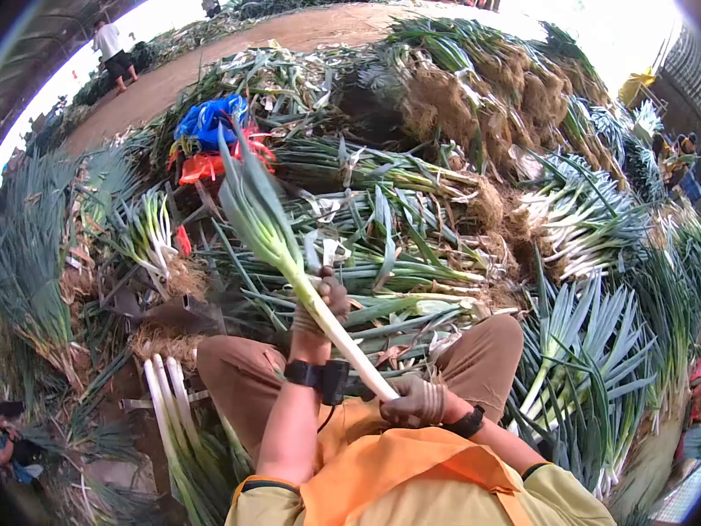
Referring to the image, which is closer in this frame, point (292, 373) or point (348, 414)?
point (292, 373)

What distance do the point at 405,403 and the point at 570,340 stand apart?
668mm

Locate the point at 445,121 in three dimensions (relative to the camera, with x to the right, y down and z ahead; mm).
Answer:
(471, -708, 1155)

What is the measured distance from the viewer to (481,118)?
1183 mm

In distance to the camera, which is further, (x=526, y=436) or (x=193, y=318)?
(x=193, y=318)

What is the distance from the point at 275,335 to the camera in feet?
2.532

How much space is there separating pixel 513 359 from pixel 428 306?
0.340 metres

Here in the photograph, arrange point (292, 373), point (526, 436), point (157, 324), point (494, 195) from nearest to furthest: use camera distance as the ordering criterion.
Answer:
point (292, 373), point (526, 436), point (157, 324), point (494, 195)

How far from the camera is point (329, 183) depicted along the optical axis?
3.597 ft

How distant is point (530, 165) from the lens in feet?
4.283

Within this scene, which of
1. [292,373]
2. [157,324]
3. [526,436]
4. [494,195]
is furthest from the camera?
[494,195]

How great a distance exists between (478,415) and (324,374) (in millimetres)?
252

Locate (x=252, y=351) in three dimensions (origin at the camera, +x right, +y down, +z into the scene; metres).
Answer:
(-0.212, 0.190, 0.535)

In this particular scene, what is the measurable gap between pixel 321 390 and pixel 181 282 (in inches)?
22.60

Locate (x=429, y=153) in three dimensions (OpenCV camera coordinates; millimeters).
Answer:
(393, -550, 1235)

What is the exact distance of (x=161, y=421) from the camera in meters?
0.557

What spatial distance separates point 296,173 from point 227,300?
619mm

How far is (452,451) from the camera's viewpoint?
18.3 cm

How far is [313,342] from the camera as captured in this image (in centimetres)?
39.8

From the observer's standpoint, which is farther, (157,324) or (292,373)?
(157,324)

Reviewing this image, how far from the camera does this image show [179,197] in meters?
1.049

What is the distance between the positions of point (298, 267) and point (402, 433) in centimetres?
28.1

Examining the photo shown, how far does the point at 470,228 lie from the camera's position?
1064 millimetres
